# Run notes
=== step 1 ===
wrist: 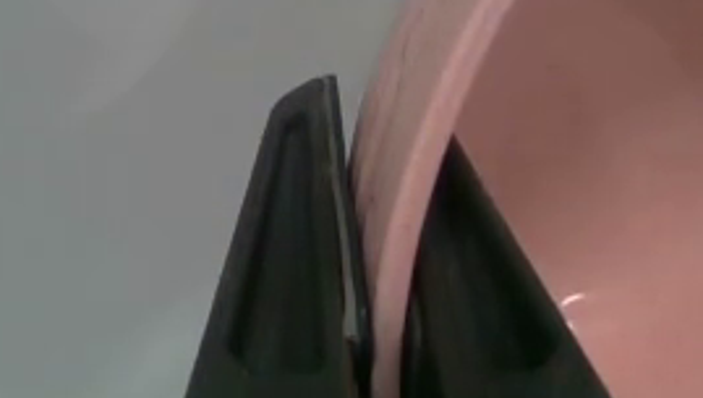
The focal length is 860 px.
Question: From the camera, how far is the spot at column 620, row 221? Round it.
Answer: Maybe 0.15 m.

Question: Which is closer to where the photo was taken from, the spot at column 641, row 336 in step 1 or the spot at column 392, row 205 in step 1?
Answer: The spot at column 392, row 205 in step 1 sits closer.

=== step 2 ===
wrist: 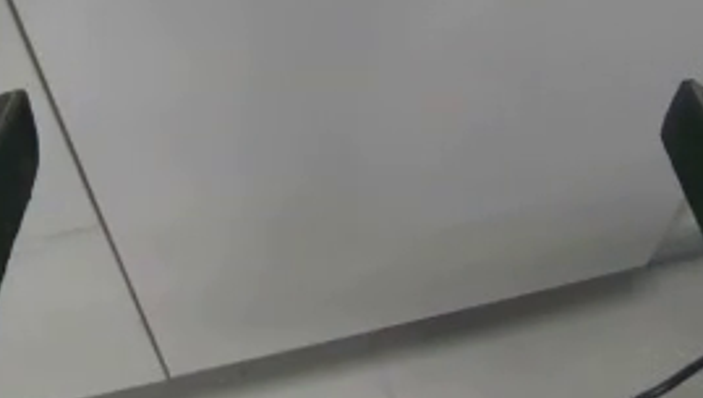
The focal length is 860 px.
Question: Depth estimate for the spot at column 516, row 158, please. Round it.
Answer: Around 0.53 m.

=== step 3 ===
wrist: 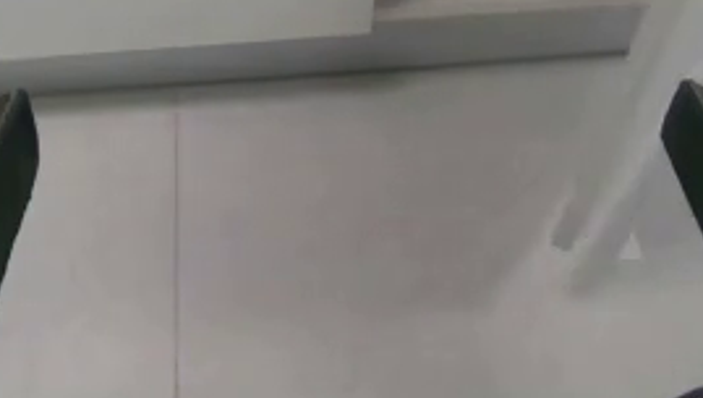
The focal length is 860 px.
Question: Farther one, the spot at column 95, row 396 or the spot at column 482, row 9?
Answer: It's the spot at column 482, row 9.

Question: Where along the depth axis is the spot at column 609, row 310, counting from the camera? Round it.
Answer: Estimated at 0.84 m.

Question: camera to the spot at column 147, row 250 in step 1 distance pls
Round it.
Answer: Its depth is about 0.22 m.

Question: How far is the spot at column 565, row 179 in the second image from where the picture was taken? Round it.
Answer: Estimated at 0.57 m.

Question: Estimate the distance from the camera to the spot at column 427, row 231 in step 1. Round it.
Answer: 0.09 m from the camera.

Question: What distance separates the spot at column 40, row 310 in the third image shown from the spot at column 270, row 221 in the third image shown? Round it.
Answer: It comes to 0.24 m.

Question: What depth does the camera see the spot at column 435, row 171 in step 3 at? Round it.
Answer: Somewhere near 0.91 m.

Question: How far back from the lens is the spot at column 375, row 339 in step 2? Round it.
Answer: It's roughly 0.77 m from the lens.

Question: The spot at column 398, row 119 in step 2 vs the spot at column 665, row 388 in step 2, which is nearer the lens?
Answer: Pretty sure it's the spot at column 398, row 119 in step 2.

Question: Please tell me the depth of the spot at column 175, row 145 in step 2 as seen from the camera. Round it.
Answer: The depth is 0.42 m.

